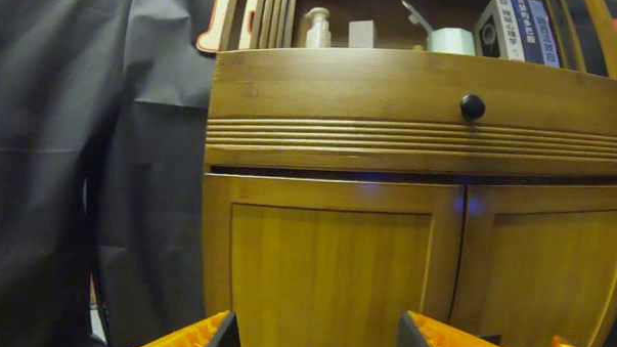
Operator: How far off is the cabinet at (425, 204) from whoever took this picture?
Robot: roughly 295 mm
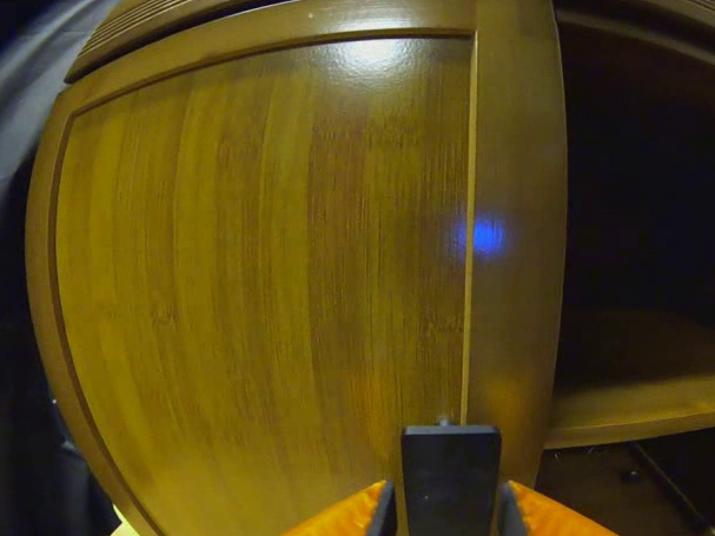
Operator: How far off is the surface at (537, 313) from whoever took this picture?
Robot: roughly 112 mm
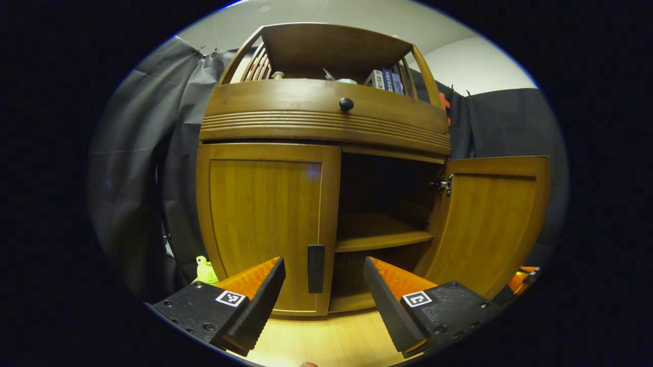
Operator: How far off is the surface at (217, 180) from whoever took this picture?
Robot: roughly 234 mm
